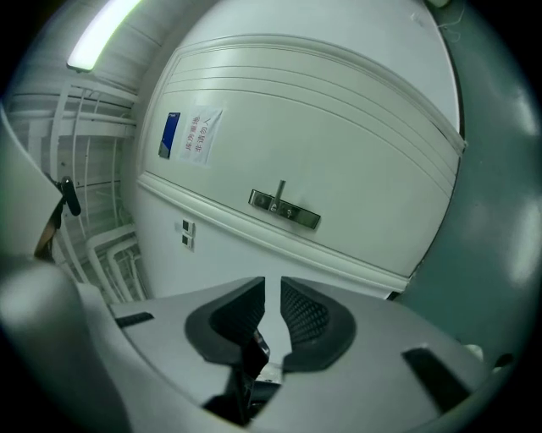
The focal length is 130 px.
Pixel <211, 230> lies at roughly 68.0 centimeters from the camera.
Pixel <174, 146> lies at roughly 58.8 centimeters from the camera.
Pixel <312, 276> lies at roughly 63.9 centimeters from the camera.
Pixel <373, 155> lies at roughly 43.9 centimeters from the camera.
